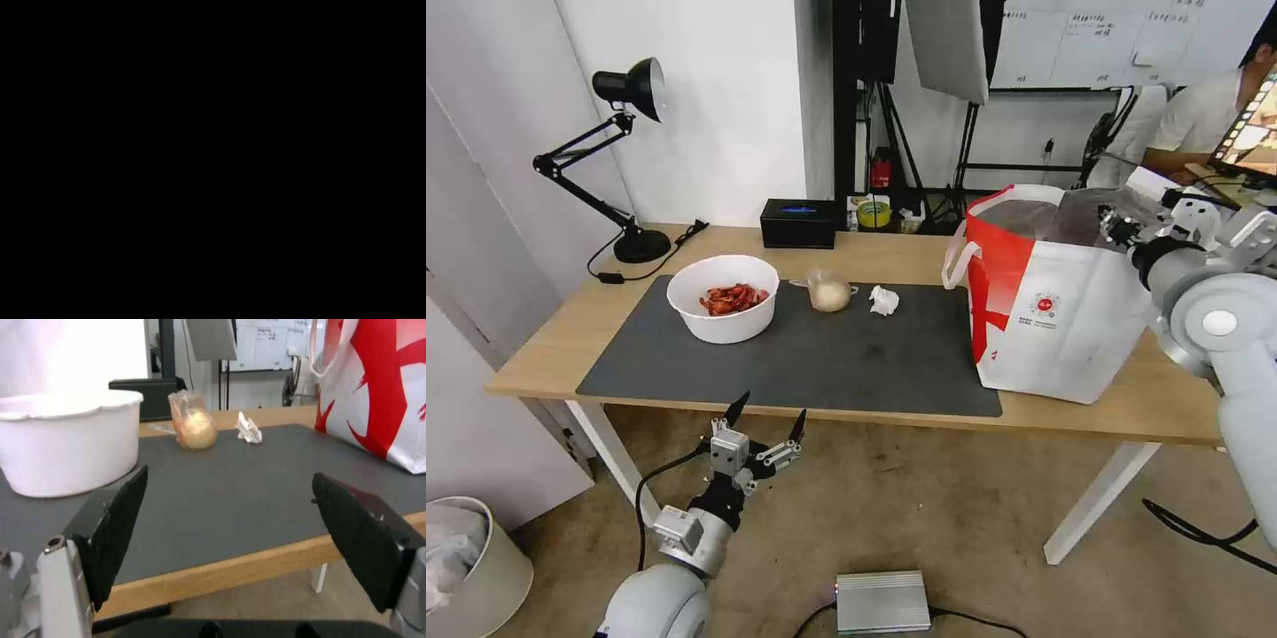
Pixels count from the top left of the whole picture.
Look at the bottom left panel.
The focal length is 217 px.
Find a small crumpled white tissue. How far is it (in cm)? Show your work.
Location: (249, 430)
Opposite edges: (236, 425), (259, 429)
Size in the image = sqrt((259 - 236)^2 + (429 - 425)^2) = 23 px
Actual size: about 5.4 cm
Distance = focal length * actual size / size in the image = 217 * 5.4 / 23 = 50.9 cm
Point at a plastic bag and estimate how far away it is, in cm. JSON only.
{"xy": [191, 425], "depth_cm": 43.6}
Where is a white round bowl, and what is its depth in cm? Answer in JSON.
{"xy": [66, 445], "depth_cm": 27.0}
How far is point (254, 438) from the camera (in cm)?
48.2
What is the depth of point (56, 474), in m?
0.28
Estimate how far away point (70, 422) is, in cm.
26.2
